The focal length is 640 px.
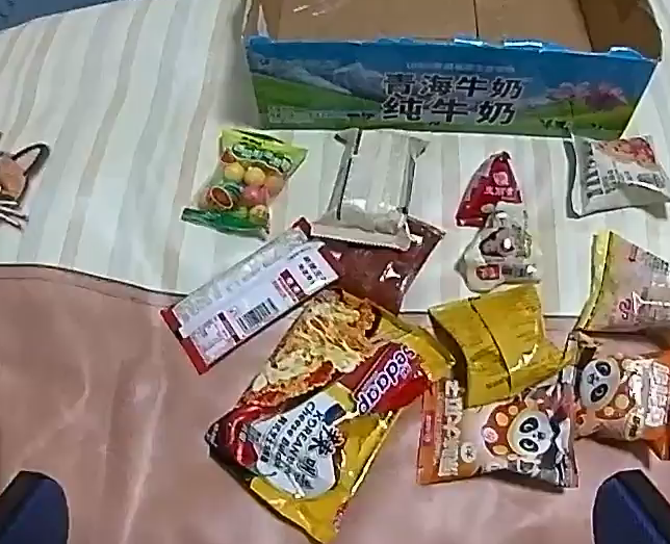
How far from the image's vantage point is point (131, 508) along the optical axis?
426 millimetres

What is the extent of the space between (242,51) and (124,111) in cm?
12.6

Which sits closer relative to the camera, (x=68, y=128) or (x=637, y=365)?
(x=637, y=365)

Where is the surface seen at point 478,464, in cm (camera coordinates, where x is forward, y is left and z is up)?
(43.1, -10.1, -13.6)

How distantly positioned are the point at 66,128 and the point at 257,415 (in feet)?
1.09

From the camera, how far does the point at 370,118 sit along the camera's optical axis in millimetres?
524

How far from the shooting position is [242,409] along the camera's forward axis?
0.45m

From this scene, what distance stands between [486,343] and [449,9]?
13.67 inches

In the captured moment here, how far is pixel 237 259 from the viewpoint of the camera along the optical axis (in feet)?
1.66

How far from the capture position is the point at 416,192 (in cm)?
52.5

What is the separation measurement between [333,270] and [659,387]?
0.27 metres

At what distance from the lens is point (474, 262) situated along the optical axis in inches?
19.47

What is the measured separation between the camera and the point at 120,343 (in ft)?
1.58

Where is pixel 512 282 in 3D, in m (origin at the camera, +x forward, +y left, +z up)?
(0.482, -0.137, -0.008)

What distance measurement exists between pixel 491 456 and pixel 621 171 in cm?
26.7

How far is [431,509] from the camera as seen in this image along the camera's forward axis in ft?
1.41

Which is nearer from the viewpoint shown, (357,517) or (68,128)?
(357,517)

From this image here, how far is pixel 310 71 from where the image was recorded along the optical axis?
474 mm

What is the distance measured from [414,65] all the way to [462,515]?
33.2 cm

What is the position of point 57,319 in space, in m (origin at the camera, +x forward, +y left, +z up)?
(0.485, 0.225, -0.038)

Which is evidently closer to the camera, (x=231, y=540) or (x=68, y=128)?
(x=231, y=540)
